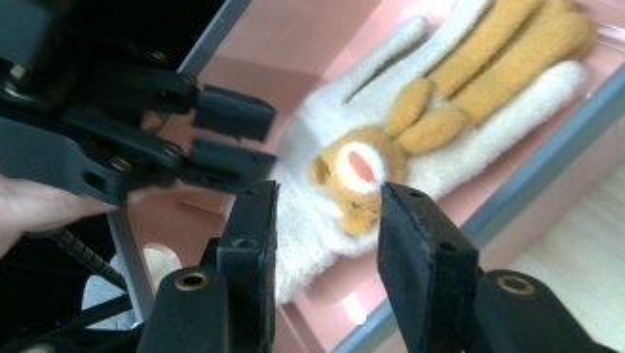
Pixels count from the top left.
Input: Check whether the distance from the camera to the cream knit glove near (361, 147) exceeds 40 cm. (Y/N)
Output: N.
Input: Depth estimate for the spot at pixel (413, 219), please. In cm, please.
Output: 8.5
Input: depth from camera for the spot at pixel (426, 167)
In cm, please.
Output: 19.2
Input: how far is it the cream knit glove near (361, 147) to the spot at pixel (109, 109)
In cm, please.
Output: 12.7
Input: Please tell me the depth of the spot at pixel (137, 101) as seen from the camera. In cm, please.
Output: 20.3
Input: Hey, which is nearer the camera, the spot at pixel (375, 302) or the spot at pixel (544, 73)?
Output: spot at pixel (544, 73)
